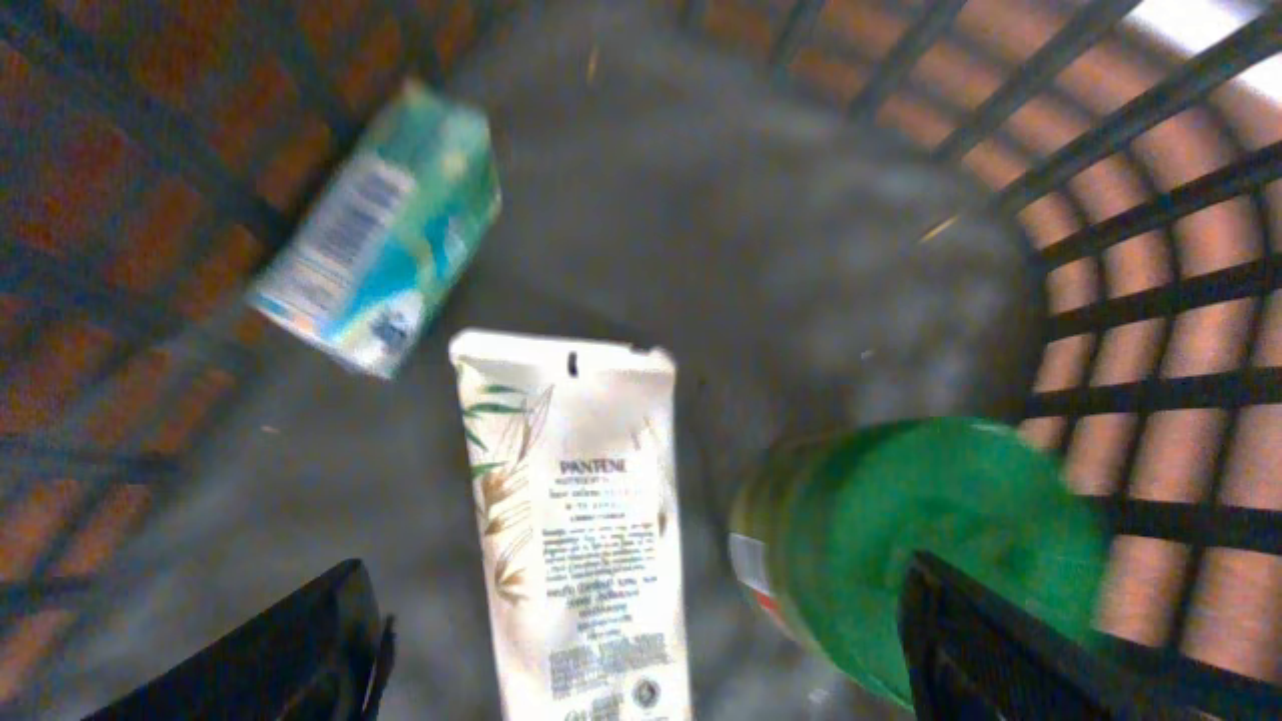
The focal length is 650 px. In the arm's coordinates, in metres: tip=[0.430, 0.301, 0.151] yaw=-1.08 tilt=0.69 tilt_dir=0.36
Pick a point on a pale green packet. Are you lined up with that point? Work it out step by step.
Pale green packet: at (353, 287)
Going straight down, the gripper lands at: (602, 552)
Offset right in the picture ≈ -0.068 m
Offset up in the picture ≈ 0.067 m
Picture right, in the arm's axes = (cos(yaw), sin(yaw)) = (cos(-1.08), sin(-1.08)) = (0.471, -0.882)
Picture up, in the arm's axes = (-sin(yaw), cos(yaw)) = (0.882, 0.471)
Move = offset right × picture right + offset up × picture up = -0.068 × (0.471, -0.882) + 0.067 × (0.882, 0.471) = (0.027, 0.092) m
Goal = tip + move = (0.430, 0.301) + (0.027, 0.092) = (0.457, 0.393) m
Length of the move = √(0.027² + 0.092²) = 0.096 m
Lined up (within 0.02 m)? 0.096 ≥ 0.02, so no
